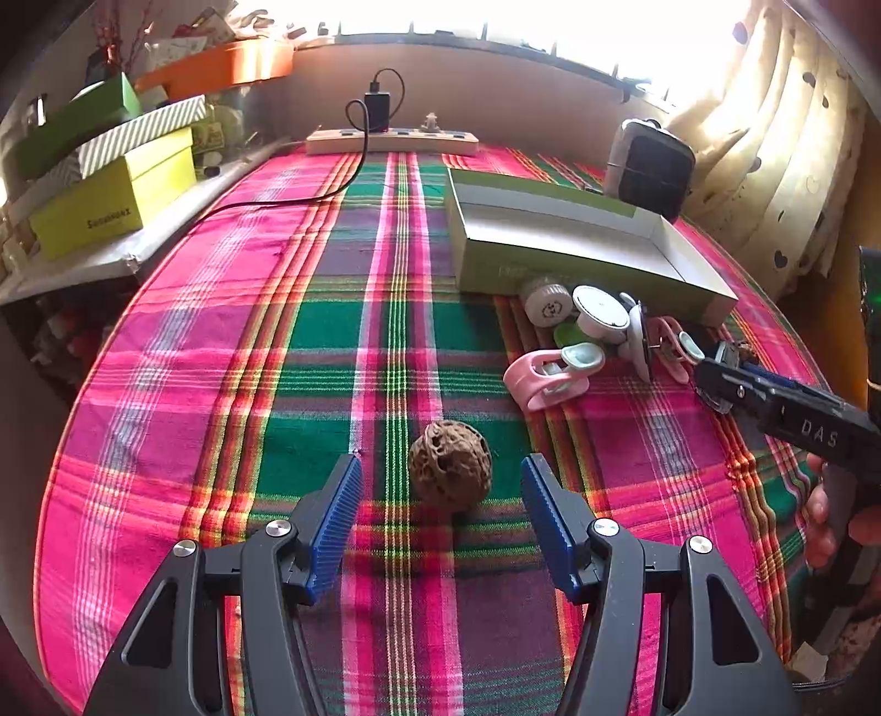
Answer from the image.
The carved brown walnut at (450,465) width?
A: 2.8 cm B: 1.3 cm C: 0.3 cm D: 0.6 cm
A
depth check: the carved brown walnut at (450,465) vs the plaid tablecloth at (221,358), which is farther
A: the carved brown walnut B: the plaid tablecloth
B
